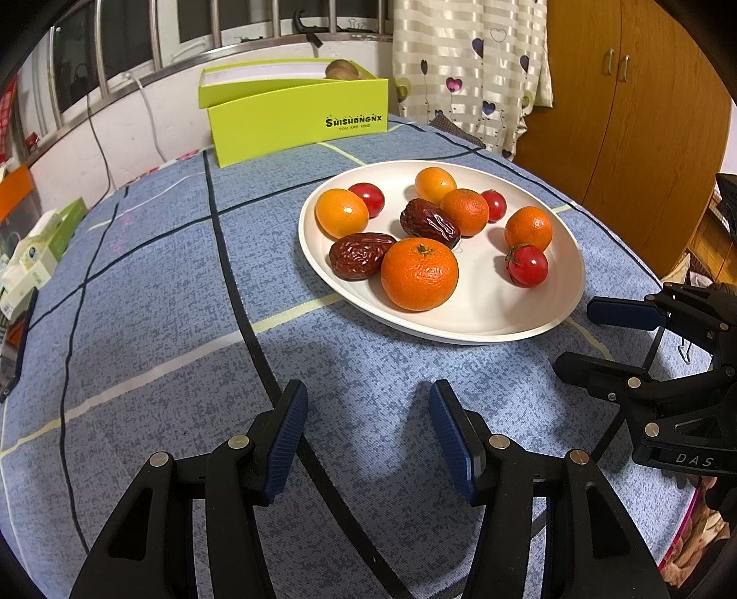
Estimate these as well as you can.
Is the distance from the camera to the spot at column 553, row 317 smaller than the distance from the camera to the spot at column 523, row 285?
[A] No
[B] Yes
[B] Yes

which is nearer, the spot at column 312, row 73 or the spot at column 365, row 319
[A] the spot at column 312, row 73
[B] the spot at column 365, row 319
[B] the spot at column 365, row 319

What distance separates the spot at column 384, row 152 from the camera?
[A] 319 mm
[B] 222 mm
[A] 319 mm

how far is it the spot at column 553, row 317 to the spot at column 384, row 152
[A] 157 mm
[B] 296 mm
[B] 296 mm

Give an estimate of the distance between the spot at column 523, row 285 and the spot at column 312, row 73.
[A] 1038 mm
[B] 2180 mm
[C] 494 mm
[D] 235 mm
[C] 494 mm

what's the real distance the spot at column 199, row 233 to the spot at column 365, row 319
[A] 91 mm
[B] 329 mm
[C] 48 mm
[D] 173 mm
[D] 173 mm

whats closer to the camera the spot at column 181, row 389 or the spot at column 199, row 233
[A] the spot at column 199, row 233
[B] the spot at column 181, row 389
[B] the spot at column 181, row 389

